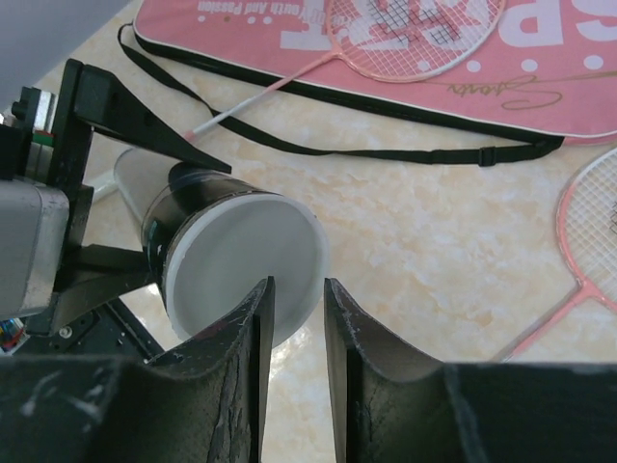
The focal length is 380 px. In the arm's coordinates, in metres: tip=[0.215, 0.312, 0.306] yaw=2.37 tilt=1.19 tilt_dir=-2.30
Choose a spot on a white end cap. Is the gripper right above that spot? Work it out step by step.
White end cap: pixel (241, 256)
Where the gripper would land: (303, 292)
Gap right in the picture ≈ -0.022 m
Gap up in the picture ≈ 0.012 m
Picture right, in the arm's axes = (cos(yaw), sin(yaw)) = (cos(2.37), sin(2.37)) = (-0.717, 0.697)
Picture up, in the arm's axes = (-sin(yaw), cos(yaw)) = (-0.697, -0.717)
Move = gap right × picture right + gap up × picture up = -0.022 × (-0.717, 0.697) + 0.012 × (-0.697, -0.717) = (0.007, -0.024) m
Goal = tip + move = (0.215, 0.312) + (0.007, -0.024) = (0.222, 0.288) m
Distance to move = √(0.007² + (-0.024)²) = 0.025 m
Lined up (within 0.02 m)? 0.025 ≥ 0.02, so no
